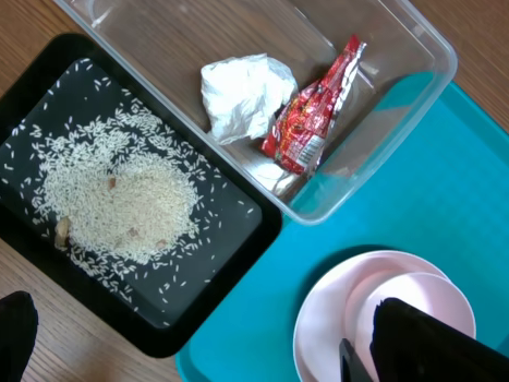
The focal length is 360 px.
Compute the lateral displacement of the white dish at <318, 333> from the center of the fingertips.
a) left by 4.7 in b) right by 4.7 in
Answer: b
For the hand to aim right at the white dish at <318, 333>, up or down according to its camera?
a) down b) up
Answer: a
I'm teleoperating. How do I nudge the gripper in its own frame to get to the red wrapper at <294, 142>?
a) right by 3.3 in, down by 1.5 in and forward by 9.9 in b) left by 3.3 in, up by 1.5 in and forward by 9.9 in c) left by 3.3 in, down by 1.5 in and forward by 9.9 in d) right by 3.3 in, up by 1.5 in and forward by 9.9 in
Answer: a
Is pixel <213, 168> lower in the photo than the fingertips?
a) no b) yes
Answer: a
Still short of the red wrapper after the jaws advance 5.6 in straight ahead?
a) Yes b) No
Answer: a
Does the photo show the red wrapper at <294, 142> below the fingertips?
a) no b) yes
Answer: a
